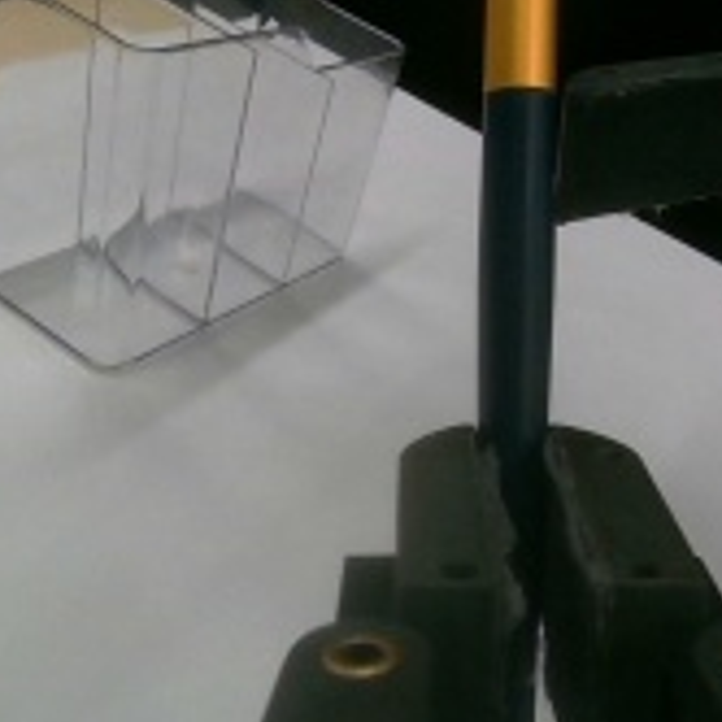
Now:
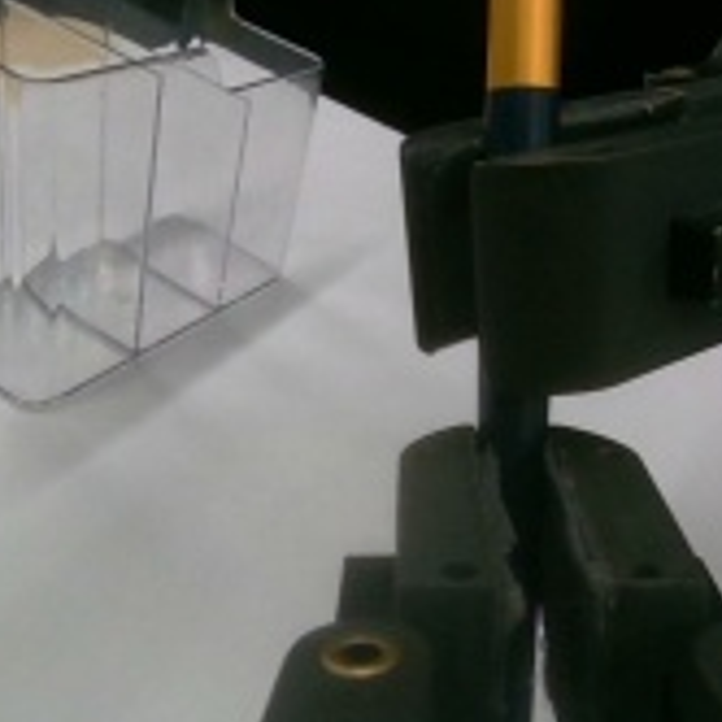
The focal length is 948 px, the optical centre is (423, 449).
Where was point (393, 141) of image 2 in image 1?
[464, 135]
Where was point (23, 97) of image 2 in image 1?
[122, 64]
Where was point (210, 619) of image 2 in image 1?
[272, 588]
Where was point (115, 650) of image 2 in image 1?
[180, 611]
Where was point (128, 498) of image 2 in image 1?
[193, 464]
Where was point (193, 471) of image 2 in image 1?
[256, 443]
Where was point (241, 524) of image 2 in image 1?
[301, 497]
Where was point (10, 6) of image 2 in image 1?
out of view
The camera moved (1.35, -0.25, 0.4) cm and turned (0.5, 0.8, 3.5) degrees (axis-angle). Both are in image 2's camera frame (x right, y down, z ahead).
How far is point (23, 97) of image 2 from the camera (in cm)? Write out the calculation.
In image 1: (122, 64)
Lens distortion: small
Corrected for the turn = (122, 64) rotated by (-0.5, -0.8, -3.5) degrees = (86, 91)
Shift in x = 86 - 23 = 63 px
Pixels from centre = 86 - 423 = -337 px
Depth = (focal length · move right - pixels from centre · move ahead) / shift = (948 · 1.35 - (-337) · 0.4) / 63 = (1279.8 - (-134.8)) / 63 = 1414.6 / 63 = 22.5 cm
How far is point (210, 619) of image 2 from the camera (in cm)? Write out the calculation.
In image 1: (272, 588)
Lens distortion: small
Corrected for the turn = (272, 588) rotated by (-0.5, -0.8, -3.5) degrees = (267, 606)
Shift in x = 267 - 210 = 57 px
Pixels from centre = 267 - 423 = -156 px
Depth = (focal length · move right - pixels from centre · move ahead) / shift = (948 · 1.35 - (-156) · 0.4) / 57 = (1279.8 - (-62.4)) / 57 = 1342.2 / 57 = 23.5 cm
